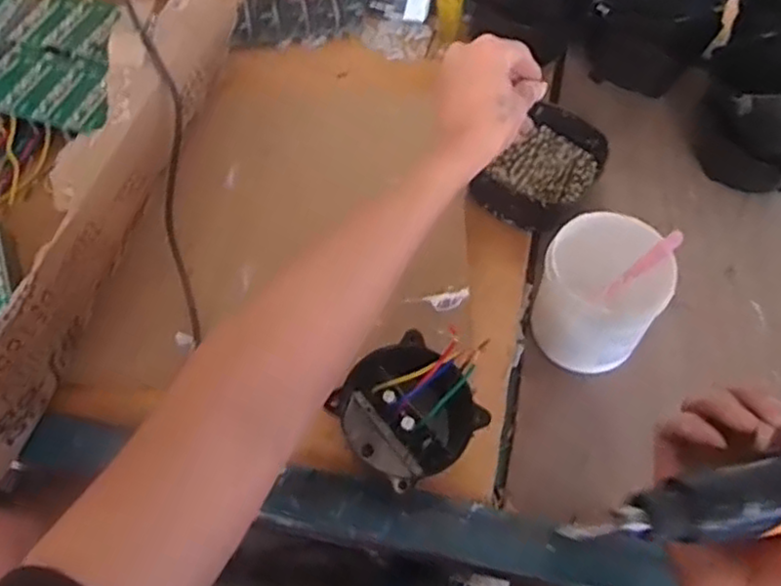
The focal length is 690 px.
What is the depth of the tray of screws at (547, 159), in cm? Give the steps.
Endpoints: (583, 118), (501, 220)
True size ≈ 12.5 cm
Size in the image = sqrt((583 - 501)^2 + (220 - 118)^2) = 131 px
Depth = focal length * true size / size in the image = 690 * 12.5 / 131 = 65.8 cm
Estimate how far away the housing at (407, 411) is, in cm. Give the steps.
Endpoints: (341, 428), (485, 342)
True size ≈ 12.5 cm
Size in the image = sqrt((485 - 341)^2 + (428 - 342)^2) = 168 px
Depth = focal length * true size / size in the image = 690 * 12.5 / 168 = 51.3 cm
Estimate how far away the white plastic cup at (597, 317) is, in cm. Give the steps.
Endpoints: (602, 211), (602, 373)
True size ≈ 13.3 cm
Size in the image = 373 - 211 = 162 px
Depth = focal length * true size / size in the image = 690 * 13.3 / 162 = 56.6 cm
